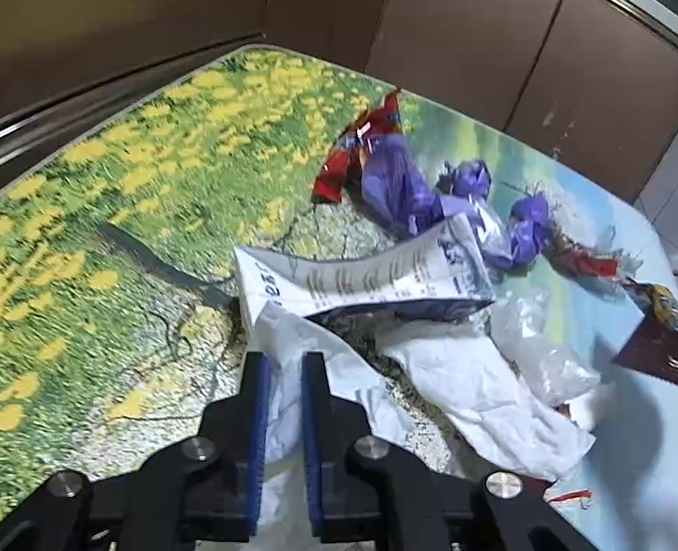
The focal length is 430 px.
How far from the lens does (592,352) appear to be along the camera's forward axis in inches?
10.65

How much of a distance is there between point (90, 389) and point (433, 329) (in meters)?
0.169

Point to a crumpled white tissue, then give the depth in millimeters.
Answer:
(293, 339), 132 millimeters

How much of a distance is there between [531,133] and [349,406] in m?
1.202

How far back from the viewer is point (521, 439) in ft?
0.574

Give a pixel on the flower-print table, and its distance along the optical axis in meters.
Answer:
(10,283), 0.182 meters

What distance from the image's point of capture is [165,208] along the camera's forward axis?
0.825 ft

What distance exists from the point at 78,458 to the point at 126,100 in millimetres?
430

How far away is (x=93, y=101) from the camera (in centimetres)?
39.1

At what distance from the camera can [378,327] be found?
0.220 m

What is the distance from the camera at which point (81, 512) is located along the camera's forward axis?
56mm

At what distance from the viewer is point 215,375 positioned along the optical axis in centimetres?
18.8

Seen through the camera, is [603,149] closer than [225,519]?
No

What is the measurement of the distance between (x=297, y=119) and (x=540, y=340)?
27.7 cm

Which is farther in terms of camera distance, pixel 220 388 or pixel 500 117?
pixel 500 117

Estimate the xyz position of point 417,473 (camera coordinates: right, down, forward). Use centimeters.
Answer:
(1.5, 3.7, 7.4)

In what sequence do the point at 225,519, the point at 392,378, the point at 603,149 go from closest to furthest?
the point at 225,519 < the point at 392,378 < the point at 603,149

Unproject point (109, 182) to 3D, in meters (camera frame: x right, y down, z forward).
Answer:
(-0.152, -0.061, 0.254)

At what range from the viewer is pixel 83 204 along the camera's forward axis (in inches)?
9.24
